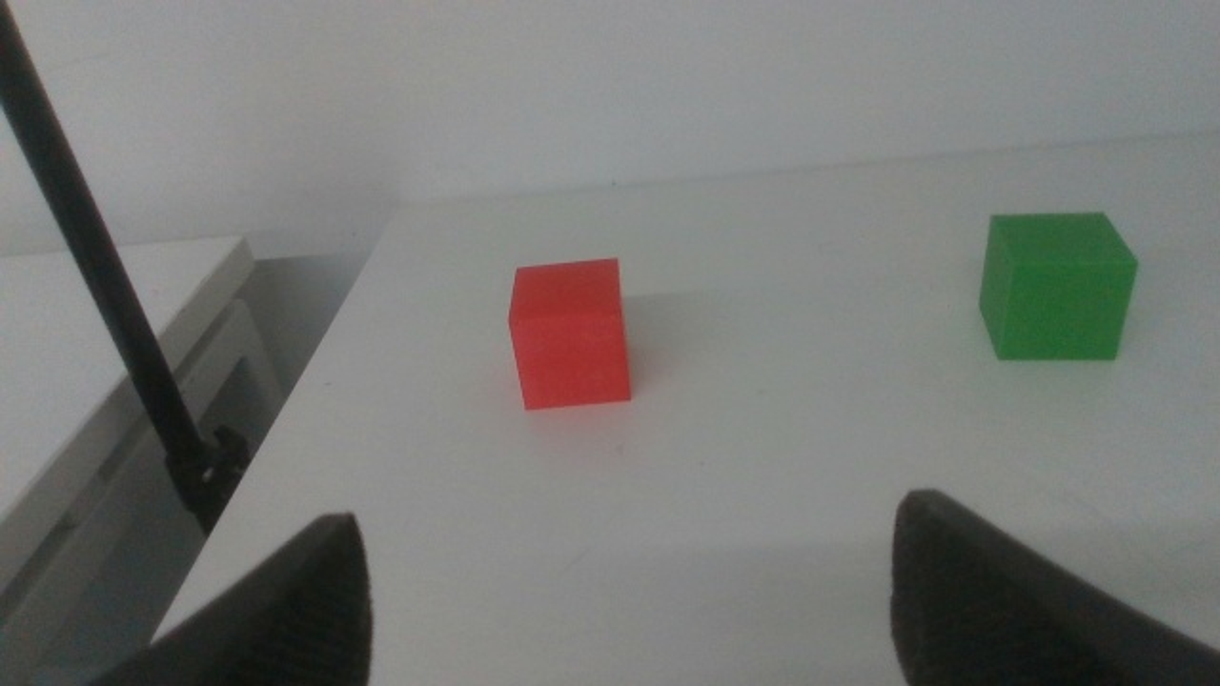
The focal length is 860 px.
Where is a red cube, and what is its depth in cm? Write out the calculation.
Pixel: (574, 332)
Edge pixels: (560, 262), (575, 405)
Span in pixels = √((575 - 560)² + (405 - 262)²) = 144 px
Actual span ≈ 7.1 cm
Distance from the camera = focal length · actual span / span in pixels = 860 · 7.1 / 144 = 42.4 cm
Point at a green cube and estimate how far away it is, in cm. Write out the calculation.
Pixel: (1058, 284)
Edge pixels: (1058, 214), (1058, 359)
Span in pixels = 359 - 214 = 145 px
Actual span ≈ 6.9 cm
Distance from the camera = focal length · actual span / span in pixels = 860 · 6.9 / 145 = 40.9 cm
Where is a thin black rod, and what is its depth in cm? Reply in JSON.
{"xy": [105, 286], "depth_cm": 42.5}
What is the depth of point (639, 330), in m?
0.468
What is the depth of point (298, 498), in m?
0.377
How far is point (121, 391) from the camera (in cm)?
46.6
